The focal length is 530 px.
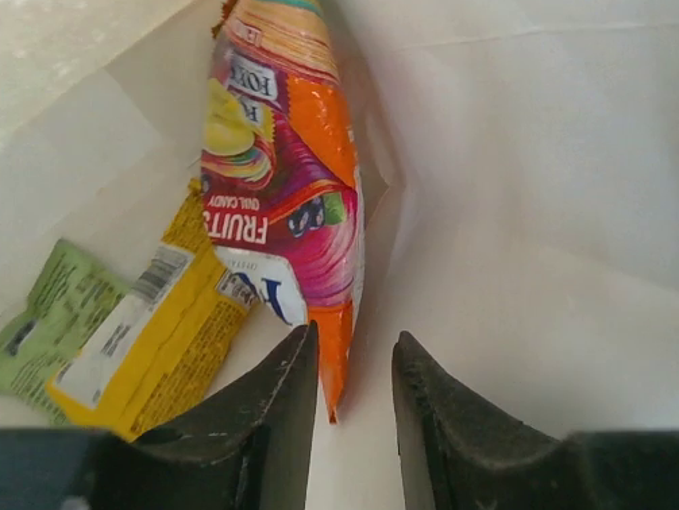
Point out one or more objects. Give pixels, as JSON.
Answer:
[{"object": "orange-pink packet", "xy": [281, 180]}, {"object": "light green packet", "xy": [38, 335]}, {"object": "yellow packet", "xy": [159, 342]}]

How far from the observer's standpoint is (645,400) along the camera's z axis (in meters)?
0.177

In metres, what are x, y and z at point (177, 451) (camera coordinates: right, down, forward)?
(-0.020, 0.025, 0.066)

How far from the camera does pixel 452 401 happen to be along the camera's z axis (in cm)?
9.2

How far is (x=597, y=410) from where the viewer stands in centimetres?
18.1

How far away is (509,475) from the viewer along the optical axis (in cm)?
4.1

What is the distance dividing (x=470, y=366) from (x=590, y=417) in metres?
0.048

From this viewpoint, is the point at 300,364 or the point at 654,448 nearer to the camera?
the point at 654,448

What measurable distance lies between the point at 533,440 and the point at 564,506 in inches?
1.71

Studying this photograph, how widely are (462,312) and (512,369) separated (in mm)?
33

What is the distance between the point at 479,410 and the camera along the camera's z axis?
0.088 meters

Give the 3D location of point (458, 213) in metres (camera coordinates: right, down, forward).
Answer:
(0.057, -0.019, 0.252)

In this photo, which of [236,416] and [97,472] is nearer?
[97,472]

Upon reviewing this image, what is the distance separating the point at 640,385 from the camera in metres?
0.180

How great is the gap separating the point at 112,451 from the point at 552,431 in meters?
0.179

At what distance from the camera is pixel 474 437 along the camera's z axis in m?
0.074

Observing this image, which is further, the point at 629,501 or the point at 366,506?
the point at 366,506

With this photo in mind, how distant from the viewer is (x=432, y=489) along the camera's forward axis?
0.066m
